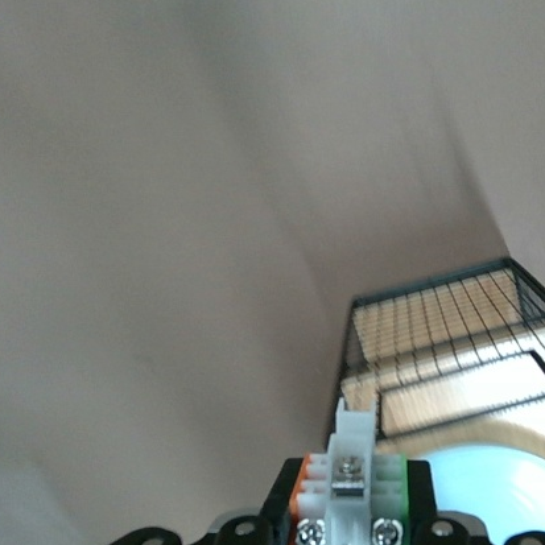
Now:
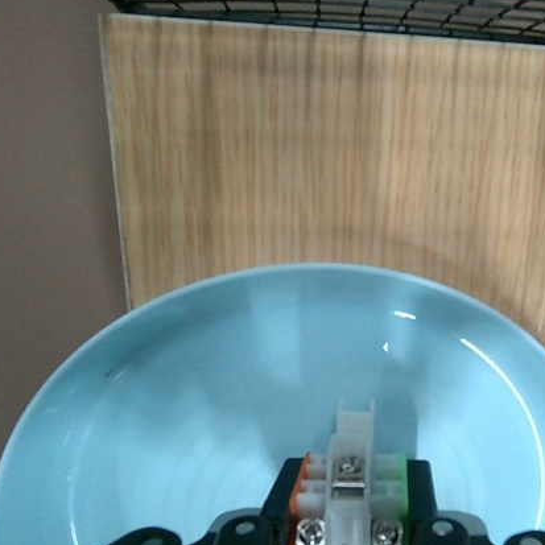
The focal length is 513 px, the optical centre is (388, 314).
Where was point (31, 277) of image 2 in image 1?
[284, 431]
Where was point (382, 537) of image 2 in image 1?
moved
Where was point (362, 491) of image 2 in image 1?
moved
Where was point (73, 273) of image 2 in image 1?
[304, 423]
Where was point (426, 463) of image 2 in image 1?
on the gripper
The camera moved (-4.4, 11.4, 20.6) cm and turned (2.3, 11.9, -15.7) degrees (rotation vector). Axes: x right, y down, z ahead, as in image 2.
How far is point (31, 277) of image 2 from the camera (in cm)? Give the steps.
In image 1: (284, 431)
Lens distortion: small
Without the rotation = (284, 431) rotated by (-2.3, -11.9, 15.7) degrees = (132, 412)
Parallax in y = 412 - 277 = 135 px
Pixels from centre = 412 - 314 = 98 px
Depth = (focal length * move down - pixels from centre * move ahead) / parallax = (513 * 11.4 - 98 * 20.6) / 135 = (5848.2 - 2018.8) / 135 = 3829.4 / 135 = 28.4 cm
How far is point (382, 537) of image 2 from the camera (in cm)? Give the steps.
In image 1: it moved, so can't triangulate
Depth by eye ~ 11.9 cm
